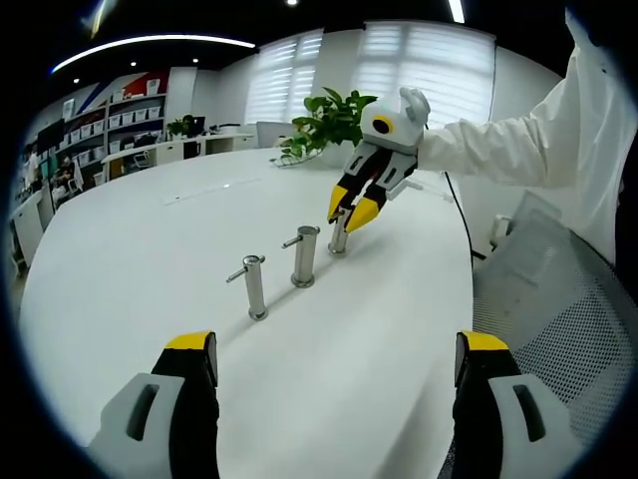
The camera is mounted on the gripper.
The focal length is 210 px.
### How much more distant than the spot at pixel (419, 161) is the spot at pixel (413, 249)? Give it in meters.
0.05m

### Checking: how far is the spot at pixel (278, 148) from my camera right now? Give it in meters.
1.27m

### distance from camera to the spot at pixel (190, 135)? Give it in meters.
2.47m

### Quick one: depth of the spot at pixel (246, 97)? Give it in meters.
3.20m

